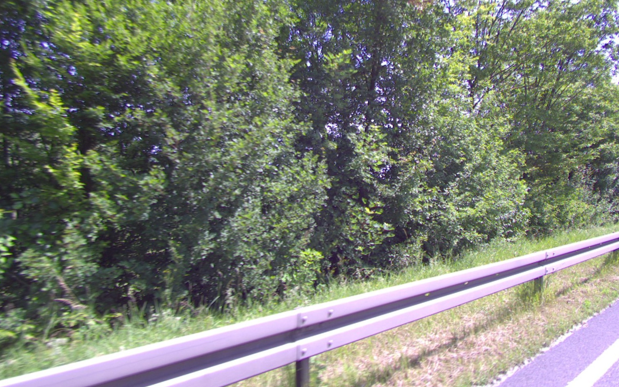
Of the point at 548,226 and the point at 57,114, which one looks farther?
the point at 548,226

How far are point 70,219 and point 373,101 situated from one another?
21.0 ft

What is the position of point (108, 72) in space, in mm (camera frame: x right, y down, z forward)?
(-2446, -1421, 4905)

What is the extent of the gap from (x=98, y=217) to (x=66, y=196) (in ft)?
1.91

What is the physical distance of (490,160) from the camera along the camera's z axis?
1010cm

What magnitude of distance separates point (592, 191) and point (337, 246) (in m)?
16.4

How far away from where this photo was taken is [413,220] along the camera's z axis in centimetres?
835

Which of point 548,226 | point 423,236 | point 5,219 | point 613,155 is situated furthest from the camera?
point 613,155

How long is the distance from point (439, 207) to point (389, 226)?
2.69 m

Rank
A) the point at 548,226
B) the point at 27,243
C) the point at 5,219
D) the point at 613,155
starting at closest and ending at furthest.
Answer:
the point at 27,243 < the point at 5,219 < the point at 548,226 < the point at 613,155

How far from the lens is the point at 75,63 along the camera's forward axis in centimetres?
455

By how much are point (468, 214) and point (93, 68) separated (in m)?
6.65

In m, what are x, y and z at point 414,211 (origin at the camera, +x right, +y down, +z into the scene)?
(2.28, 0.38, 8.74)

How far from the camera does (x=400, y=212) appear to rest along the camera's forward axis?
7.94m

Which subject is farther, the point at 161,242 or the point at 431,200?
the point at 431,200

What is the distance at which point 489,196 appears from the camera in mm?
8560

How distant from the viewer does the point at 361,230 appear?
25.6ft

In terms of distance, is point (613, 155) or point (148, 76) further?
point (613, 155)

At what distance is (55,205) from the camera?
4867 millimetres

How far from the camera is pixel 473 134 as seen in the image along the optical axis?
31.9ft

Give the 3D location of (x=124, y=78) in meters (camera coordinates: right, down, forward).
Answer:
(-2.36, -1.42, 5.17)

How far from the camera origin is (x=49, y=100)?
15.0 ft

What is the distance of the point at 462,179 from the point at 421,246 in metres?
1.82
